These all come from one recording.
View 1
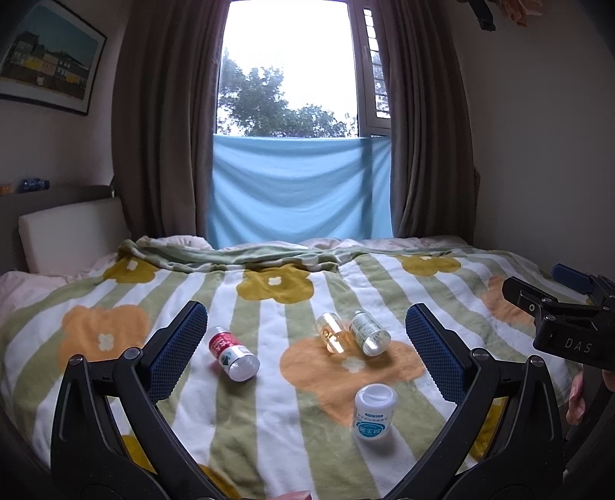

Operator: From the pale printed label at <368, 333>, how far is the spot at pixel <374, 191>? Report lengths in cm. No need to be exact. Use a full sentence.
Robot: The estimated distance from the spot at pixel <374, 191> to the pale printed label at <368, 333> is 110 cm.
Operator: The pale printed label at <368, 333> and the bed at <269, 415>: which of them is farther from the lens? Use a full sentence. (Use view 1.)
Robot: Between the bed at <269, 415> and the pale printed label at <368, 333>, the one that lies farther from the camera is the pale printed label.
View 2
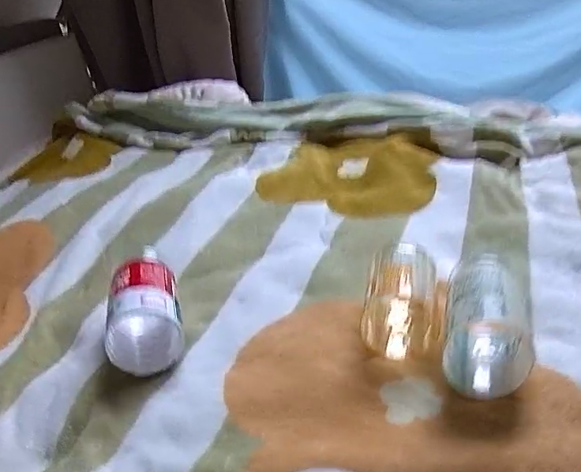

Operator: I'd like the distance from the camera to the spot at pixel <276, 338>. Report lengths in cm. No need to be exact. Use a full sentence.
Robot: Measured from the camera, the spot at pixel <276, 338> is 38 cm away.
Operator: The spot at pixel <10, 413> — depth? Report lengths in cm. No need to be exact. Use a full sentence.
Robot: From the look of it, the spot at pixel <10, 413> is 34 cm from the camera.
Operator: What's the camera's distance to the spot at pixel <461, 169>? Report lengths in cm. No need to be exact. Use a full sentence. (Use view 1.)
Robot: The picture puts the spot at pixel <461, 169> at a depth of 117 cm.
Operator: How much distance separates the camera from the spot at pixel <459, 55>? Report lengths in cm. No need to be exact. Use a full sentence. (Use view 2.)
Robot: The distance between the lens and the spot at pixel <459, 55> is 106 cm.
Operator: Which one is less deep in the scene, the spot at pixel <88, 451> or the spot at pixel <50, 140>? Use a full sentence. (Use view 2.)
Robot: Checking the spot at pixel <88, 451> against the spot at pixel <50, 140>, the one with less depth is the spot at pixel <88, 451>.
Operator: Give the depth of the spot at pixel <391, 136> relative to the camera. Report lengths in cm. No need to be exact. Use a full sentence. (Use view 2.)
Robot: From the look of it, the spot at pixel <391, 136> is 70 cm from the camera.
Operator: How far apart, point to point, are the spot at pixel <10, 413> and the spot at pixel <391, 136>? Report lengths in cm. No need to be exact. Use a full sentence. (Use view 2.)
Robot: Going straight from the spot at pixel <10, 413> to the spot at pixel <391, 136> covers 60 cm.
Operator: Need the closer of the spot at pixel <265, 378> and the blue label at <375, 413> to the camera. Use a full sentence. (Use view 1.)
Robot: Between the blue label at <375, 413> and the spot at pixel <265, 378>, the nearer to the camera turns out to be the blue label at <375, 413>.
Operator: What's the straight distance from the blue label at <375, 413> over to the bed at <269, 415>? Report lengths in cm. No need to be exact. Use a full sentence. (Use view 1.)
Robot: The direct distance between the blue label at <375, 413> and the bed at <269, 415> works out to 17 cm.
